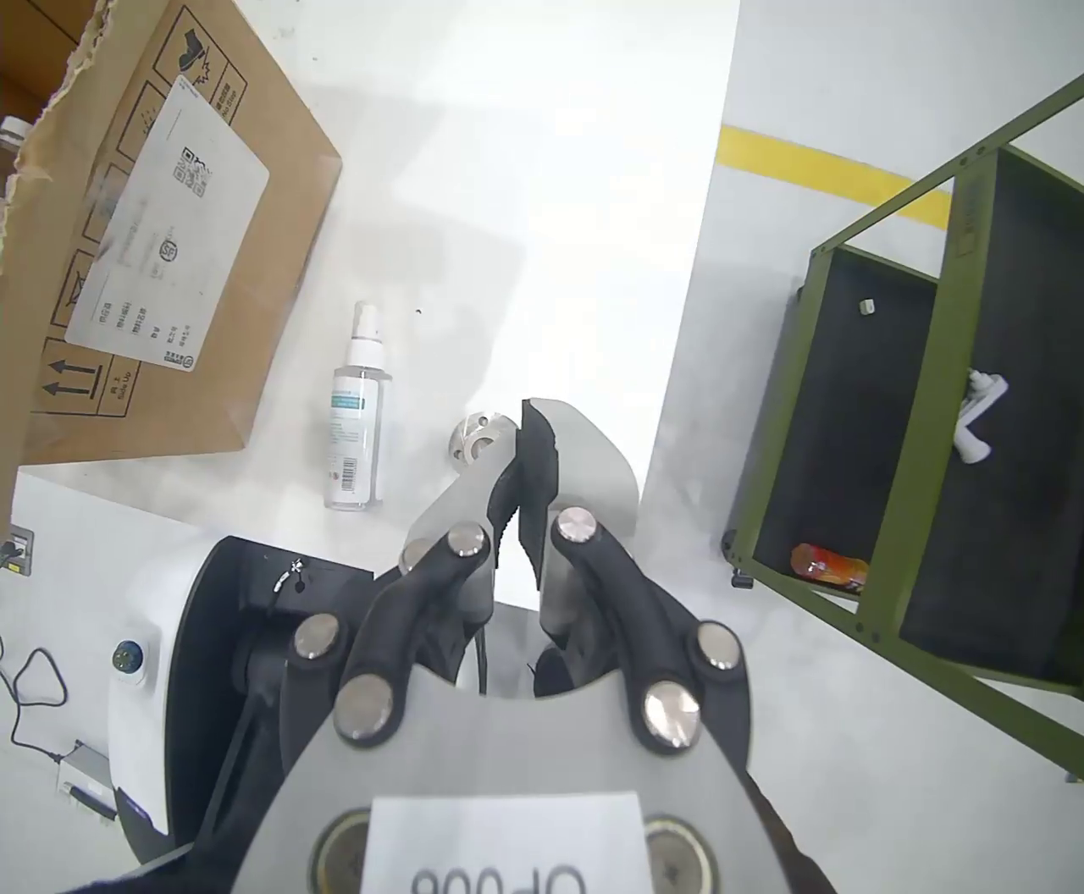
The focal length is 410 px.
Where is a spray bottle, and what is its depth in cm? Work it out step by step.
Pixel: (359, 389)
Edge pixels: (353, 509), (366, 303)
Apparent span = sqrt((366 - 353)^2 + (509 - 303)^2) = 206 px
Real span: about 13.9 cm
Depth = focal length * real span / apparent span = 410 * 13.9 / 206 = 27.7 cm
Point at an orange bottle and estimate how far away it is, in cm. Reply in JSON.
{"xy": [815, 563], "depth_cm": 74.4}
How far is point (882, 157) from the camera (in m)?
0.908
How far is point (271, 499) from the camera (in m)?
0.306
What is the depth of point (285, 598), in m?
0.675
